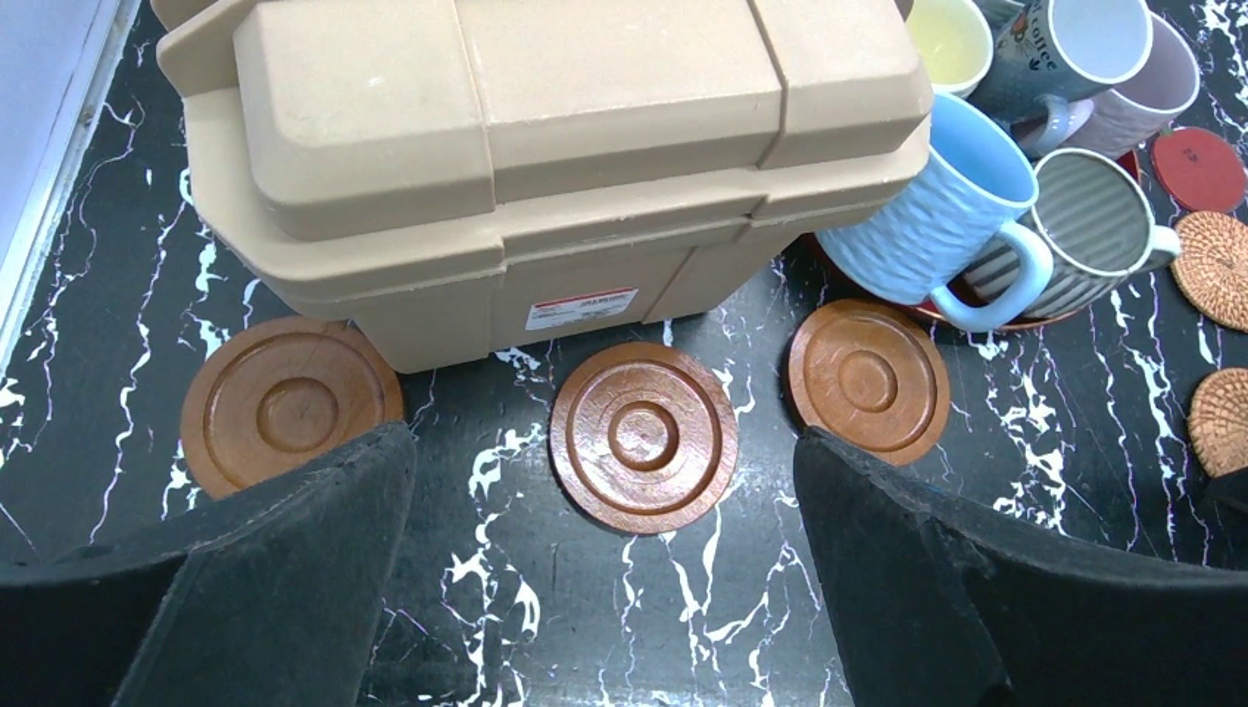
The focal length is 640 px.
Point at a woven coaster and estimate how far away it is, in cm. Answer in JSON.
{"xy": [1210, 265], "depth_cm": 47.9}
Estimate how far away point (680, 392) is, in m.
0.375
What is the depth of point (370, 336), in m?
0.278
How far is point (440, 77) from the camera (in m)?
0.167
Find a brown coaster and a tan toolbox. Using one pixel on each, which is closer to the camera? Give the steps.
Brown coaster: pixel (643, 423), depth ≈ 36.9 cm
Tan toolbox: pixel (501, 173), depth ≈ 17.6 cm
Depths: 17.6 < 36.9
Closer: tan toolbox
